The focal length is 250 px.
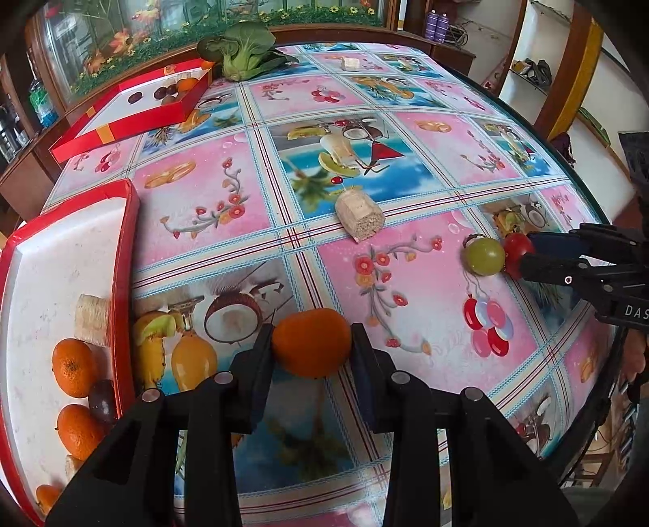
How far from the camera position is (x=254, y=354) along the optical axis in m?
0.092

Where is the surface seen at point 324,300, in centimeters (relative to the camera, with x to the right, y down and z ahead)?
(0.7, 1.9, 13.6)

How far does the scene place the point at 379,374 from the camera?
80 mm

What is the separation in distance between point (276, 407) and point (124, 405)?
0.079m

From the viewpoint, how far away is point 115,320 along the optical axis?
101 millimetres

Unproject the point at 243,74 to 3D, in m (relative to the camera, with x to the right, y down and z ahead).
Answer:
(-0.105, -0.290, 0.287)

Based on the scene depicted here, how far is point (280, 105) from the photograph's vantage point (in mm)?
248

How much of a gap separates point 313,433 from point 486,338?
11.5 centimetres

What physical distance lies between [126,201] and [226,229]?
0.080 m

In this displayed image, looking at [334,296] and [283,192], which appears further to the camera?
[283,192]

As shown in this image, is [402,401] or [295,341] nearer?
[402,401]

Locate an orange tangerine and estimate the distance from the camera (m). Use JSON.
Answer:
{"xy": [311, 343], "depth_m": 0.098}

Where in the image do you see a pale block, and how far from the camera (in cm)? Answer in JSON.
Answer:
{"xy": [351, 63], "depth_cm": 31.0}

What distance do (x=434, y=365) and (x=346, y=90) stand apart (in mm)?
328

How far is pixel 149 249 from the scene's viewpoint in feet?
0.502

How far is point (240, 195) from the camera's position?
0.576 feet

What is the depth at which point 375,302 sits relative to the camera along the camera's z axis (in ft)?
0.446

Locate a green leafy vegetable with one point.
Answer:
(243, 49)

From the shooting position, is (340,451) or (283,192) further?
(283,192)

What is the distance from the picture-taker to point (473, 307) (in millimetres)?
133
